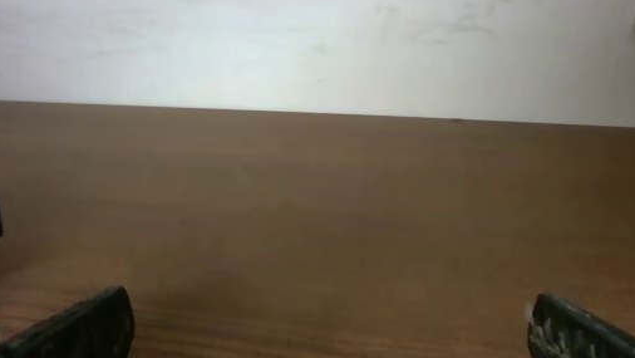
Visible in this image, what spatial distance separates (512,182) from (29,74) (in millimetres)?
738

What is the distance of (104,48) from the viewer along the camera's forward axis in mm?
623

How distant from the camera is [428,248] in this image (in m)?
0.367

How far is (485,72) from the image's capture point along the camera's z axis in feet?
1.854

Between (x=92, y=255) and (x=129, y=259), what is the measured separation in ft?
0.118

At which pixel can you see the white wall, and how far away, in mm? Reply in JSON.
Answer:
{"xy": [314, 11], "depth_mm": 554}

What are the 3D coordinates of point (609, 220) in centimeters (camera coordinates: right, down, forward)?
(29.4, 4.2, 39.6)

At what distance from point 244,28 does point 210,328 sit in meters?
0.427

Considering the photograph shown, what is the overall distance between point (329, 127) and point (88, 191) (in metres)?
0.312

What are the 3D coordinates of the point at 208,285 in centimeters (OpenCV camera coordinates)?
(-8.7, 8.6, 33.5)

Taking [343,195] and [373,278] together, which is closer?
[373,278]

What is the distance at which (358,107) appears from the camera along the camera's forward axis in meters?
0.618

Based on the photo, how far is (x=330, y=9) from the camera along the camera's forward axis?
0.549 meters

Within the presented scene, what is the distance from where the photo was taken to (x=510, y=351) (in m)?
0.278

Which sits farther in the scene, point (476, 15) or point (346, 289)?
point (476, 15)

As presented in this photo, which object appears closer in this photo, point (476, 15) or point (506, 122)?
point (476, 15)

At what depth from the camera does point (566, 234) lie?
0.379 metres

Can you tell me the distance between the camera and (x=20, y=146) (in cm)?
54.9
